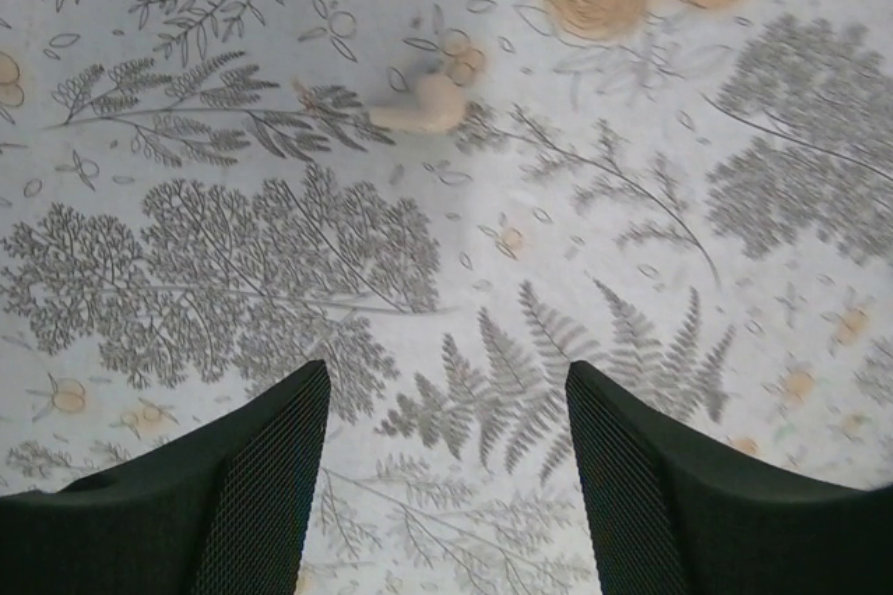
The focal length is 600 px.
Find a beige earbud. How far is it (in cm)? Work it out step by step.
Pixel: (438, 112)
Opposite edges: (417, 80), (417, 131)
Apparent span = 131 − 80 = 51 px
True span ≈ 1.7 cm
Depth = focal length × true span / apparent span = 600 × 1.7 / 51 = 20.0 cm
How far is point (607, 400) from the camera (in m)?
0.11
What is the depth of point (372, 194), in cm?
21.5
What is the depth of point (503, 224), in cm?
22.6
